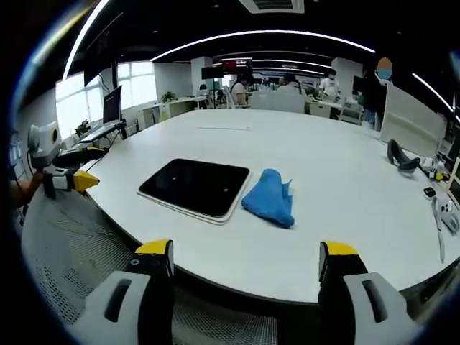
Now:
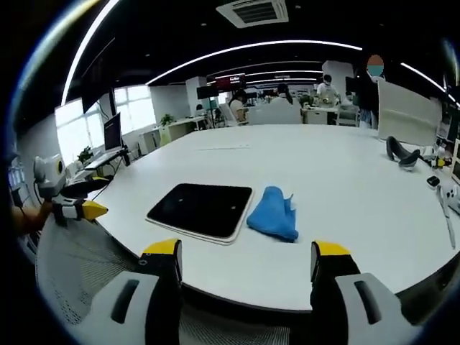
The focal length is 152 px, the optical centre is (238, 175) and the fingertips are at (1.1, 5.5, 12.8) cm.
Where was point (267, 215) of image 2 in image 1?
[264, 197]
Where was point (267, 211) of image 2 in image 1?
[264, 193]
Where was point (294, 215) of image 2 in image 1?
[291, 201]
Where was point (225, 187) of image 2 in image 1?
[221, 165]
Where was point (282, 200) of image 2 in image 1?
[280, 184]
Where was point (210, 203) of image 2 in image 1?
[206, 180]
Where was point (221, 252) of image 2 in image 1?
[213, 232]
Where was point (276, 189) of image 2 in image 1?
[274, 172]
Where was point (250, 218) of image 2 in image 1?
[245, 199]
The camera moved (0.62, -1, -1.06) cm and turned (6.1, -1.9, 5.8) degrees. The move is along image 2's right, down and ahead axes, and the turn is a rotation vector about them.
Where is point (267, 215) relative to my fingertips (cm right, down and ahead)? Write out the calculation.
In image 1: (264, 197)
Lens distortion: small
Corrected for the turn = (264, 197) rotated by (-6.1, 1.9, -5.8) degrees = (273, 211)
Parallax in x = 273 - 267 = 6 px, too small to triangulate
Estimated depth ≈ 24.0 cm
Right of the camera ≈ 4.9 cm
Down from the camera ≈ 6.6 cm
From the fingertips = (right, down, depth) - fingertips = (4.9, 6.6, 24.0) - (1.1, 5.5, 12.8) = (3.8, 1.1, 11.2) cm
If I closed now, would that point be between the fingertips? no
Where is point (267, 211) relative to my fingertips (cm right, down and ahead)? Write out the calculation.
In image 1: (264, 193)
Lens distortion: small
Corrected for the turn = (264, 193) rotated by (-6.1, 1.9, -5.8) degrees = (272, 207)
Parallax in x = 272 - 267 = 5 px, too small to triangulate
Estimated depth ≈ 24.7 cm
Right of the camera ≈ 4.9 cm
Down from the camera ≈ 6.1 cm
From the fingertips = (right, down, depth) - fingertips = (4.9, 6.1, 24.7) - (1.1, 5.5, 12.8) = (3.8, 0.6, 11.9) cm
If I closed now, would that point be between the fingertips? no
